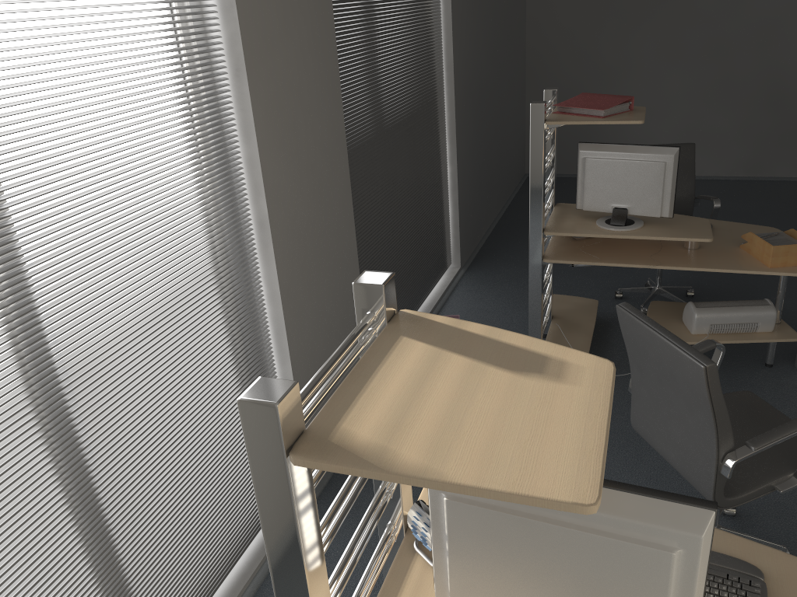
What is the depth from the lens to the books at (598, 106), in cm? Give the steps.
Edge pixels: (555, 104), (633, 108)
Physical span across the line of sight ≈ 40.8 cm
Span in the image = √((633 − 555)² + (108 − 104)²) = 78 px
Focal length ≈ 690 px
Depth = focal length × physical span ÷ span in the image = 690 × 40.8 ÷ 78 = 360.9 cm
